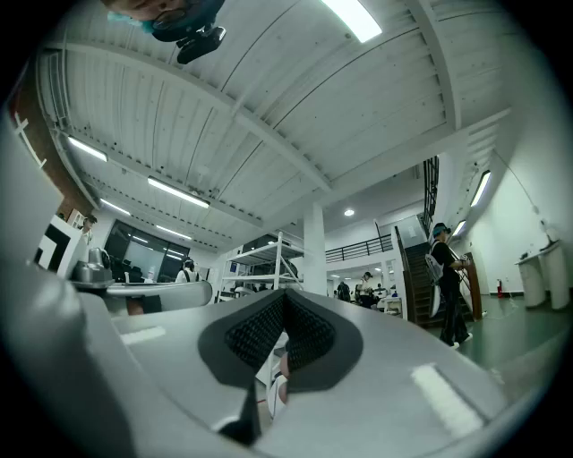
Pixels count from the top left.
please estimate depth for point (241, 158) About 1.87 metres.
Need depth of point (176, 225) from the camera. About 4.03 metres.
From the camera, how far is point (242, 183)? About 2.36 metres.
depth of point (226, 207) About 2.91 metres.
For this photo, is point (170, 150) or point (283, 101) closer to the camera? Point (283, 101).
